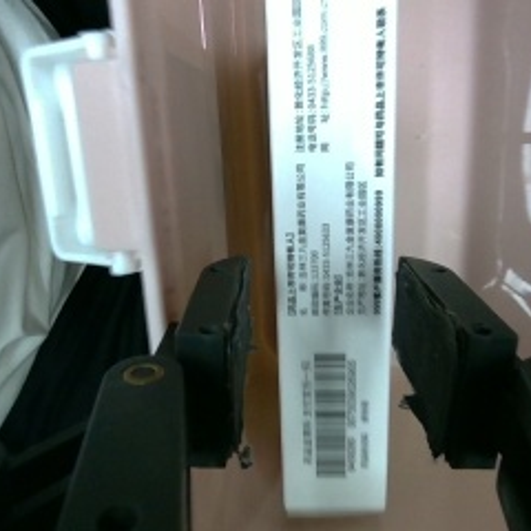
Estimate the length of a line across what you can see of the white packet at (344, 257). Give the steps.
Physical span ≈ 2.8 cm
Endpoints: (275, 257), (392, 257)
Span in pixels = 392 - 275 = 117 px
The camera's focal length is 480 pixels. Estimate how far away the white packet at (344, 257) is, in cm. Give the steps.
Depth = focal length × physical span / span in pixels = 480 × 2.8 / 117 = 11.5 cm
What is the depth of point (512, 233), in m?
0.206
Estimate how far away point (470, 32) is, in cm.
18.7
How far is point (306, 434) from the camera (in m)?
0.128
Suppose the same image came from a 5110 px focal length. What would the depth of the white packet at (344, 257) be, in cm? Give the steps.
Depth = focal length × physical span / span in pixels = 5110 × 2.8 / 117 = 122.3 cm
